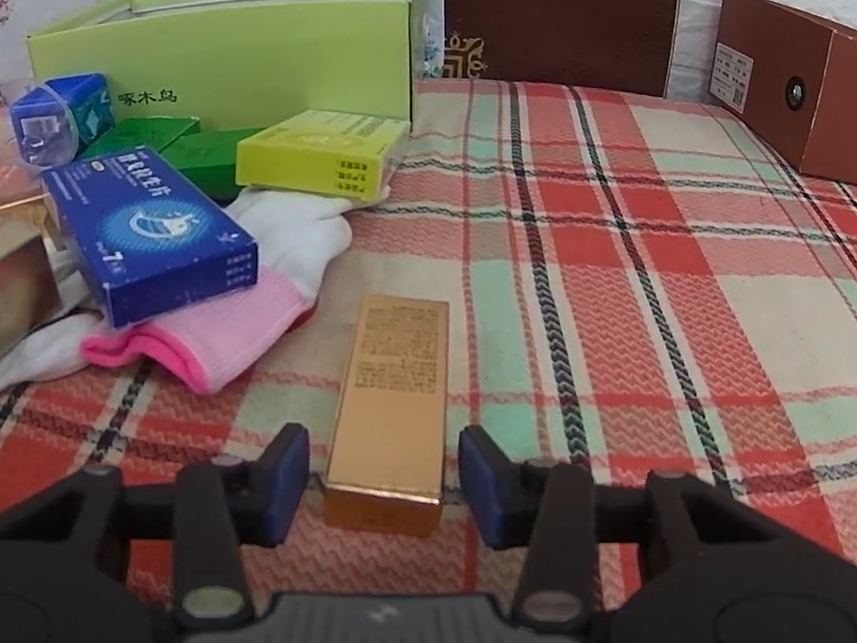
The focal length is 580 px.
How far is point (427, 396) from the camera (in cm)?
15.0
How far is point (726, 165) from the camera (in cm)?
33.8
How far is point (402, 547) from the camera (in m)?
0.149
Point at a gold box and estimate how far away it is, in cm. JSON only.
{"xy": [392, 407], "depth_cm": 14.7}
